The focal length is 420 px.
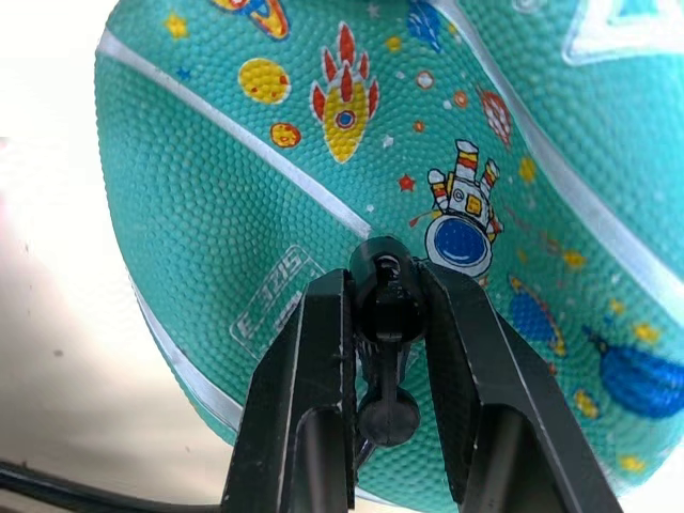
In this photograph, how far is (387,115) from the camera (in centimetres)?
10.8

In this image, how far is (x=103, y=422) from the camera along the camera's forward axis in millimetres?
165

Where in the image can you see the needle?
(385, 293)

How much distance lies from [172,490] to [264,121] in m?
0.15

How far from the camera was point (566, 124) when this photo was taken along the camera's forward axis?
0.222ft

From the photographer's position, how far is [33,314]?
162mm

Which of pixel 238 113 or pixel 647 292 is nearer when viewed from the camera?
pixel 647 292

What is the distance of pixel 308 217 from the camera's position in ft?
0.39

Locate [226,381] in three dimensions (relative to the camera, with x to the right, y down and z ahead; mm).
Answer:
(-31, 34, 111)

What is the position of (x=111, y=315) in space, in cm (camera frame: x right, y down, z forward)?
(-9.6, 2.6, 17.2)

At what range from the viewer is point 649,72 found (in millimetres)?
61

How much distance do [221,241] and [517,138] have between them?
0.07 metres

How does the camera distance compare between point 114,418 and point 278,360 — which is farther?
point 114,418

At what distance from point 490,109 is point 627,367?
0.185 feet

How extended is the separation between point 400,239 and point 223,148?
0.180ft

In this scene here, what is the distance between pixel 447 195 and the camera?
0.12 metres

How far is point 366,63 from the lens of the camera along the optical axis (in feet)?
0.32

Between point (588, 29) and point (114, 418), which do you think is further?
point (114, 418)
